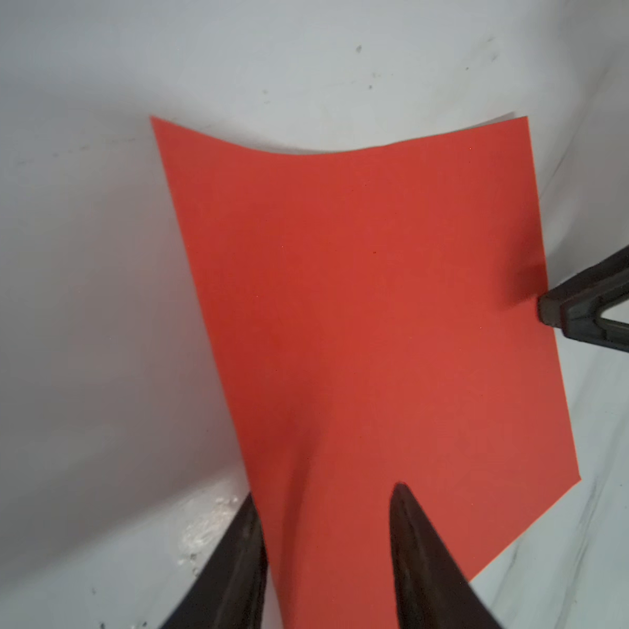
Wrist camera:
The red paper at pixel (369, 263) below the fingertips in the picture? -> No
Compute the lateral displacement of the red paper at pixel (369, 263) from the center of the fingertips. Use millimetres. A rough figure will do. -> Right by 17 millimeters
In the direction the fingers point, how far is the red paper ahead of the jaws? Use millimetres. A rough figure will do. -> ~74 millimeters
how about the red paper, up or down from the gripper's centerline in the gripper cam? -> Up
